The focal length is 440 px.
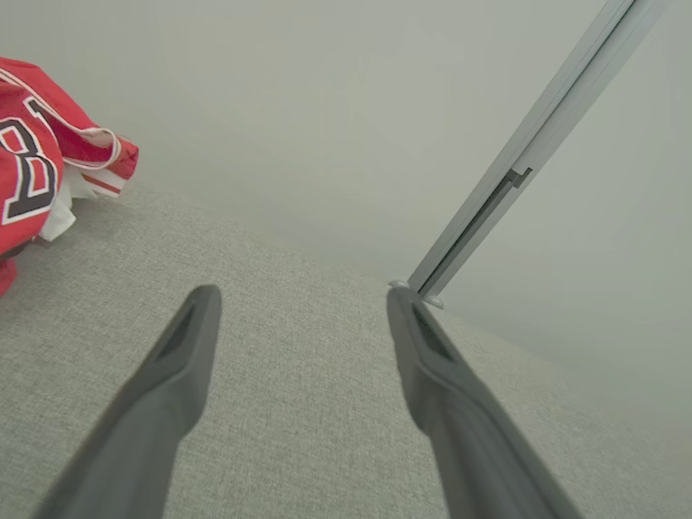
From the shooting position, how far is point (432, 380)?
0.252 ft

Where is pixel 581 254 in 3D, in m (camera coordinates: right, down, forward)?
(0.387, -0.008, 0.755)

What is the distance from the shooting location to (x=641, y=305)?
0.790 m

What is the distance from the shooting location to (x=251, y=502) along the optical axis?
20.0 centimetres

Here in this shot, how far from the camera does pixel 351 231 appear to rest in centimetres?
75.3

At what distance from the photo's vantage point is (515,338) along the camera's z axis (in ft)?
2.750

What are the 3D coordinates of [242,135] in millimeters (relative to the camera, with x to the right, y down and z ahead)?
(-161, -191, 685)

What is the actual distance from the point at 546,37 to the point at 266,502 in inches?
25.76

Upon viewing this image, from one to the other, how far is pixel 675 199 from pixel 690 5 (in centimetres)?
27.0

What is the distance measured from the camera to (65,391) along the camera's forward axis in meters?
0.199

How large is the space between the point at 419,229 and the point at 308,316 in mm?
448

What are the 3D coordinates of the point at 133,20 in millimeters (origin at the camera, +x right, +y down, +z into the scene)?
(-301, -340, 614)

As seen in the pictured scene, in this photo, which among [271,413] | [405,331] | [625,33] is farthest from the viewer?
[625,33]

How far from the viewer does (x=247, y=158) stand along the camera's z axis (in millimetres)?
701

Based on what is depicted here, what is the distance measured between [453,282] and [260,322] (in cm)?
55.1

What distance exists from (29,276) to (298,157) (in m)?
0.499

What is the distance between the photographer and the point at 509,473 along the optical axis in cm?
6.2

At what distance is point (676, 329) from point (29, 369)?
95.8cm

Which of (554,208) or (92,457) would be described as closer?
(92,457)

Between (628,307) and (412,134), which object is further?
(628,307)

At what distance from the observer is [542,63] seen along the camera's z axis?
2.057 feet

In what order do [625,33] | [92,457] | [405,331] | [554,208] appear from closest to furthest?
[92,457], [405,331], [625,33], [554,208]

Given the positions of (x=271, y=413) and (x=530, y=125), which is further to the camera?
(x=530, y=125)
